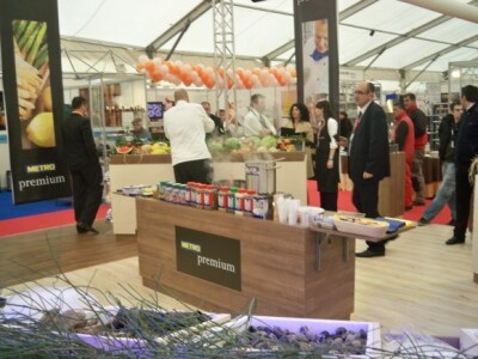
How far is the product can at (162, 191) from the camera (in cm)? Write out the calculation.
Endpoints: (163, 181), (163, 200)
Real size ≈ 16.6 cm
Size in pixels = 200 - 181 = 19 px
Focal length ≈ 510 px
Distance = focal length · real size / size in pixels = 510 · 16.6 / 19 = 445.6 cm
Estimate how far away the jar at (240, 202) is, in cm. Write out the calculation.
Endpoints: (241, 188), (238, 212)
Real size ≈ 16.9 cm
Size in pixels = √((241 - 238)² + (212 - 188)²) = 24 px
Distance = focal length · real size / size in pixels = 510 · 16.9 / 24 = 359.1 cm
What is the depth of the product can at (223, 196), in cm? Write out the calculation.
Endpoints: (223, 186), (221, 208)
Real size ≈ 16.8 cm
Size in pixels = √((223 - 221)² + (208 - 186)²) = 22 px
Distance = focal length · real size / size in pixels = 510 · 16.8 / 22 = 389.5 cm
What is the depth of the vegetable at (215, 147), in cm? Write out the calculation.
Endpoints: (208, 147), (223, 147)
Real size ≈ 18.5 cm
Size in pixels = 223 - 208 = 15 px
Distance = focal length · real size / size in pixels = 510 · 18.5 / 15 = 629.0 cm
